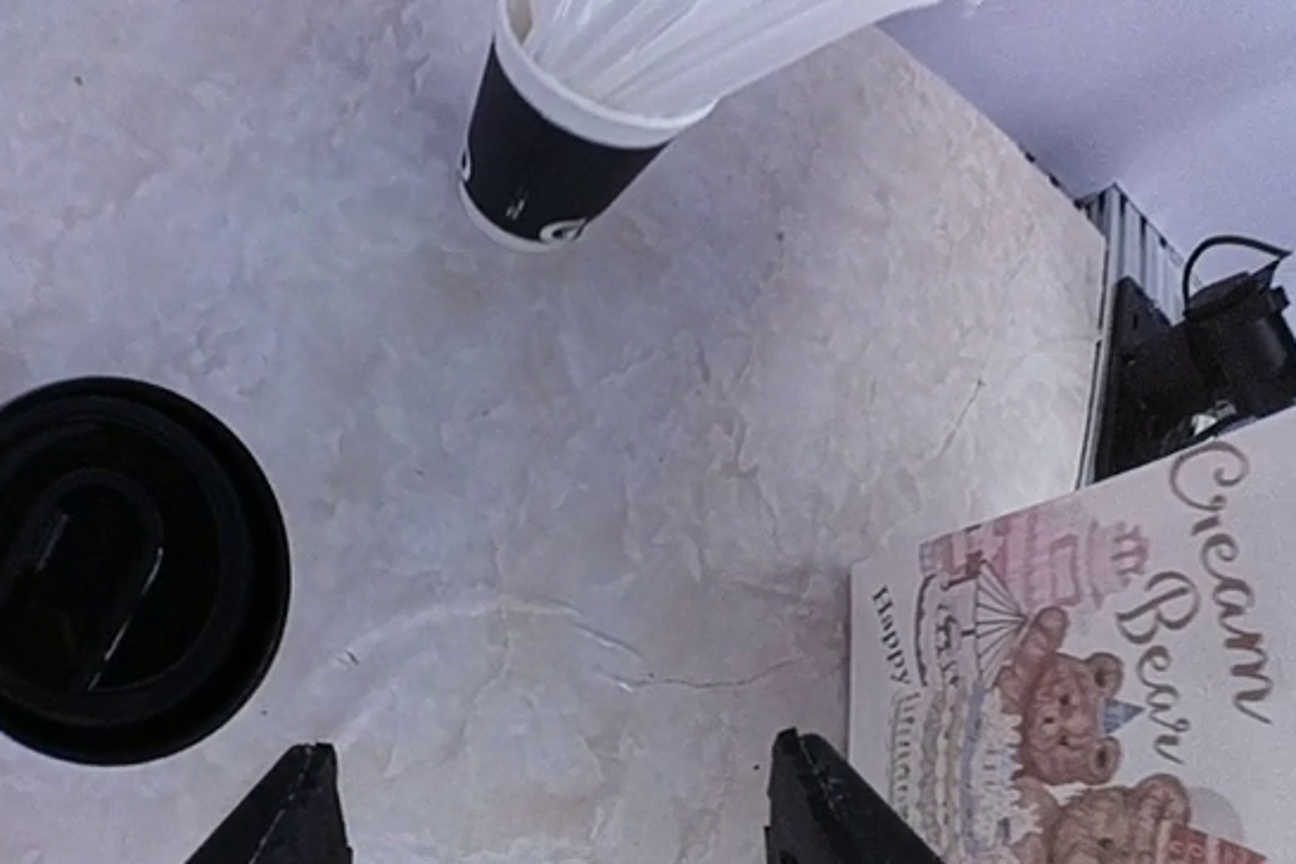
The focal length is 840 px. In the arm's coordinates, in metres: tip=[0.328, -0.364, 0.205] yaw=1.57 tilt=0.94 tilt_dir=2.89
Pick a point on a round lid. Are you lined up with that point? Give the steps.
Round lid: at (108, 554)
Where the gripper would land if it went straight down: (371, 754)
Error right in the picture ~ -0.071 m
Error up in the picture ~ 0.039 m
Picture right, in the arm's axes = (cos(yaw), sin(yaw)) = (cos(1.57), sin(1.57)) = (0.001, 1.000)
Picture up, in the arm's axes = (-sin(yaw), cos(yaw)) = (-1.000, 0.001)
Move = error right * picture right + error up * picture up = -0.071 * (0.001, 1.000) + 0.039 * (-1.000, 0.001) = (-0.039, -0.071) m
Goal = tip + move = (0.328, -0.364) + (-0.039, -0.071) = (0.289, -0.435) m
Length of the move = sqrt((-0.039)**2 + (-0.071)**2) = 0.081 m
Lined up (within 0.02 m)? 0.081 >= 0.02, so no
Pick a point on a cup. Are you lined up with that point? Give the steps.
Cup: at (551, 157)
Where the gripper would land if it went straight down: (371, 754)
Error right in the picture ~ 0.045 m
Error up in the picture ~ 0.202 m
Picture right, in the arm's axes = (cos(yaw), sin(yaw)) = (cos(1.57), sin(1.57)) = (0.001, 1.000)
Picture up, in the arm's axes = (-sin(yaw), cos(yaw)) = (-1.000, 0.001)
Move = error right * picture right + error up * picture up = 0.045 * (0.001, 1.000) + 0.202 * (-1.000, 0.001) = (-0.202, 0.045) m
Goal = tip + move = (0.328, -0.364) + (-0.202, 0.045) = (0.126, -0.319) m
Length of the move = sqrt((-0.202)**2 + 0.045**2) = 0.207 m
Lined up (within 0.02 m)? 0.207 >= 0.02, so no
